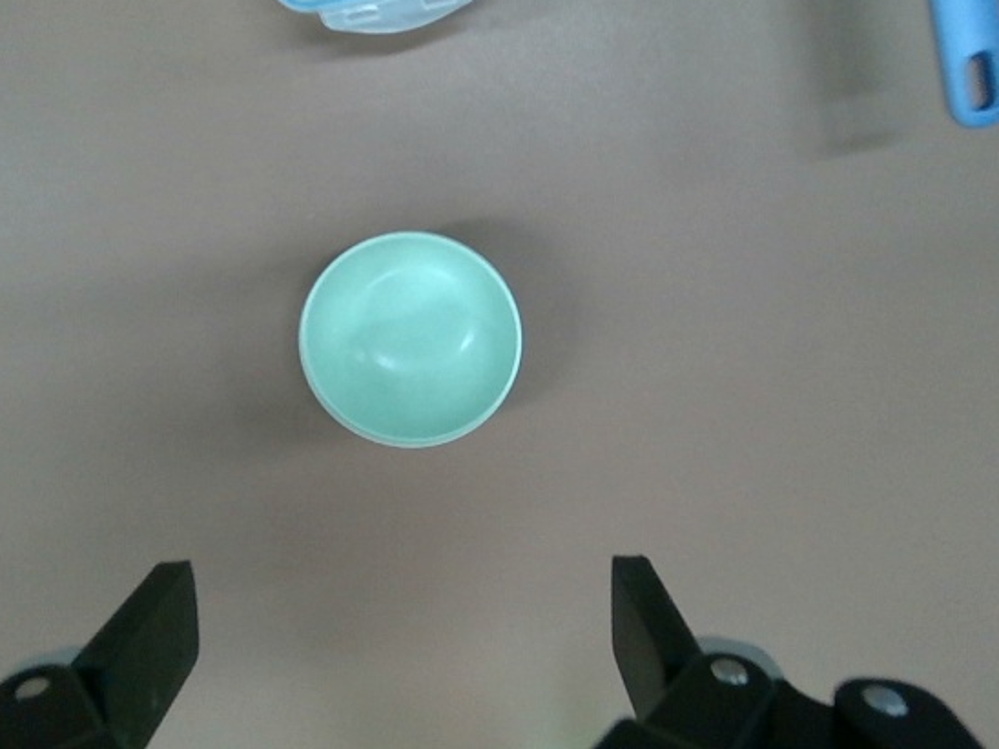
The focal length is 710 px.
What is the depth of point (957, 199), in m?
0.447
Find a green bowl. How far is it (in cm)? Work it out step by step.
Pixel: (412, 338)
Edges: (299, 339), (520, 339)
Size in pixels = 520 - 299 = 221 px
Actual size ~ 13.7 cm
Depth = focal length * actual size / size in pixels = 710 * 13.7 / 221 = 44.0 cm
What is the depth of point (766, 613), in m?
0.520
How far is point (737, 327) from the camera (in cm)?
47.0
